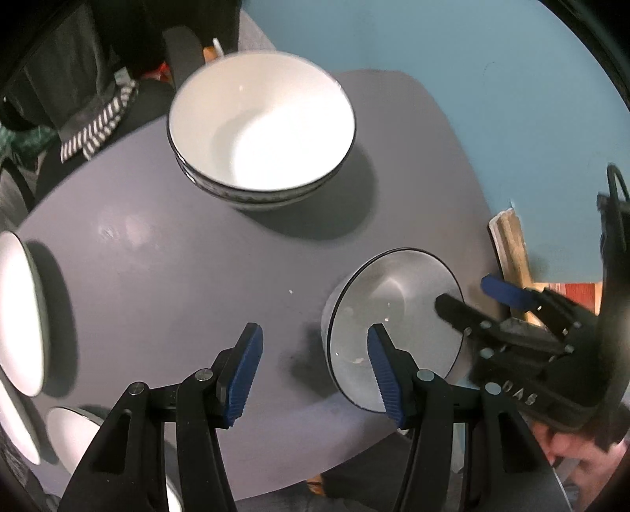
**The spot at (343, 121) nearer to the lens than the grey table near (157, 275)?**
Yes

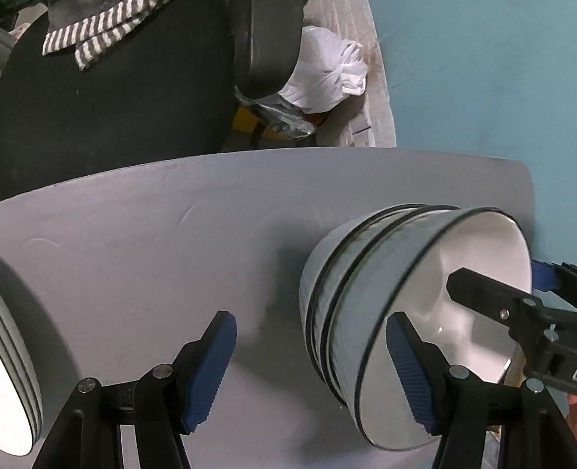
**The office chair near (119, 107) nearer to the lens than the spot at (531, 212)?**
No

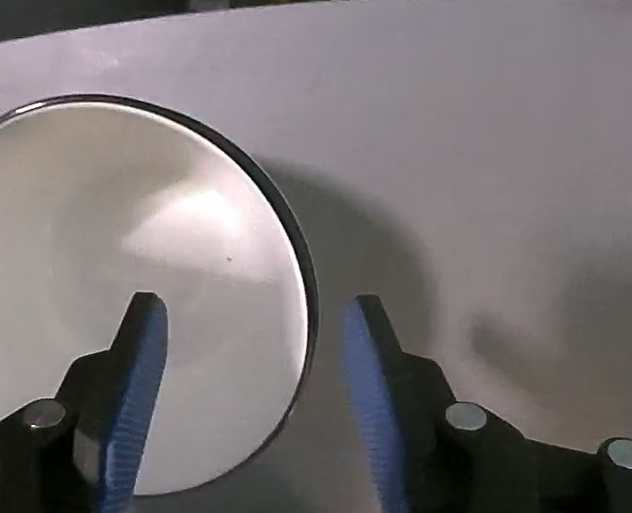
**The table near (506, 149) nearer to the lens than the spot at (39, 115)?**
No

